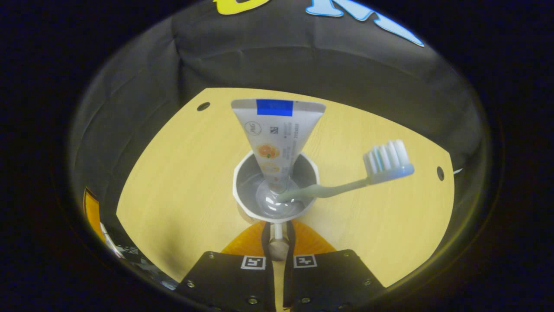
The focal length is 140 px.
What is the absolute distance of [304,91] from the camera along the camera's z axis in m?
0.436

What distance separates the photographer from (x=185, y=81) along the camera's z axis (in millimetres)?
557

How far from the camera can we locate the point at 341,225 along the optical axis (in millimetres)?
204

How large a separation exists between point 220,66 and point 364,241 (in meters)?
0.836

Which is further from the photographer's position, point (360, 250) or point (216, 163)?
point (216, 163)

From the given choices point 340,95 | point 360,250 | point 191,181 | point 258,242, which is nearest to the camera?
point 258,242

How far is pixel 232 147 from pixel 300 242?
0.906 ft

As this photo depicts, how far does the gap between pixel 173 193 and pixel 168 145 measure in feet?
0.635

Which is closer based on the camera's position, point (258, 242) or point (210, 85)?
point (258, 242)

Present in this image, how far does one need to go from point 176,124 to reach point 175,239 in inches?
16.86

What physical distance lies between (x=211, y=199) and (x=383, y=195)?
1.164 ft

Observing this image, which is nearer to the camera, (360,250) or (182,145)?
(360,250)

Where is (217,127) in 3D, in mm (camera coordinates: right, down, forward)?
(-171, -105, 361)

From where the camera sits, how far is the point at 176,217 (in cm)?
22.5

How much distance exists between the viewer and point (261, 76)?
0.454m

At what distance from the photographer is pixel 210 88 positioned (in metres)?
0.529

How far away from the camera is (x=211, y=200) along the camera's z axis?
24.8 centimetres

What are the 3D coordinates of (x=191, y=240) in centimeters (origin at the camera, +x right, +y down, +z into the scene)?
(-17.8, 18.8, 19.9)

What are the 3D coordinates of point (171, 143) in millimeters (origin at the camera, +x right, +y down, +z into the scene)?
(-339, -60, 347)

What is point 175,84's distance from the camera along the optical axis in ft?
1.614

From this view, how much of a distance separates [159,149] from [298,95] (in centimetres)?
51.7

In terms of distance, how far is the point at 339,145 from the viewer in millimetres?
295

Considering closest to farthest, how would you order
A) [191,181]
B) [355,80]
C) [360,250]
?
[360,250]
[191,181]
[355,80]
